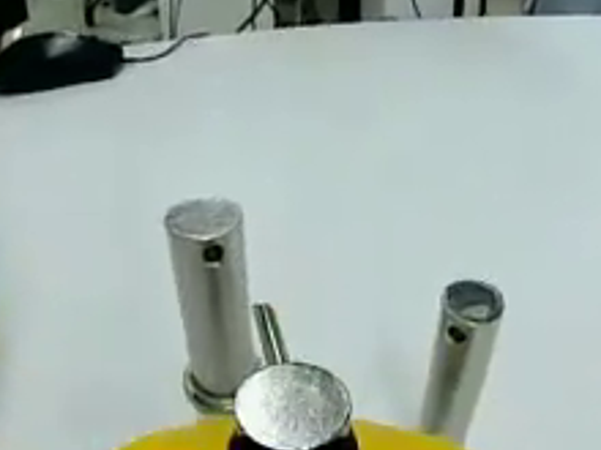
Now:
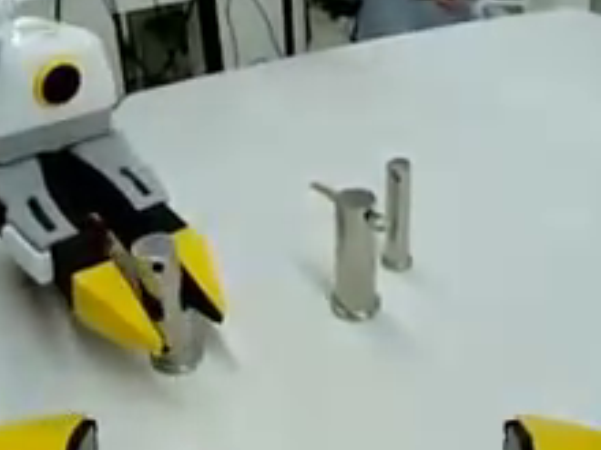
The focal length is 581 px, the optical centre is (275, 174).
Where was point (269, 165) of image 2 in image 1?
[316, 180]
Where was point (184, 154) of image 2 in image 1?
[211, 136]
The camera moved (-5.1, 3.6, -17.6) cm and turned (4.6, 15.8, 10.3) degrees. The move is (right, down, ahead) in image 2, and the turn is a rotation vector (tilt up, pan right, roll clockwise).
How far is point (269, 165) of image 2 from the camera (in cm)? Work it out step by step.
Match in image 1: (316, 180)
Lens distortion: small
With the camera's turn undone = (316, 180) rotated by (-4.6, -15.8, -10.3) degrees = (159, 234)
Shift in x = 159 - 269 = -110 px
Pixels from centre = 159 - 275 = -116 px
Depth = (focal length · move right - pixels from centre · move ahead) / shift = (581 · (-5.1) - (-116) · (-17.6)) / (-110) = (-2963.1 - 2041.6) / (-110) = -5004.7 / (-110) = 45.5 cm
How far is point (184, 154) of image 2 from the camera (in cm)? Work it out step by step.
Match in image 1: (211, 136)
Lens distortion: small
With the camera's turn undone = (211, 136) rotated by (-4.6, -15.8, -10.3) degrees = (38, 210)
Shift in x = 38 - 184 = -146 px
Pixels from centre = 38 - 275 = -237 px
Depth = (focal length · move right - pixels from centre · move ahead) / shift = (581 · (-5.1) - (-237) · (-17.6)) / (-146) = (-2963.1 - 4171.2) / (-146) = -7134.3 / (-146) = 48.9 cm
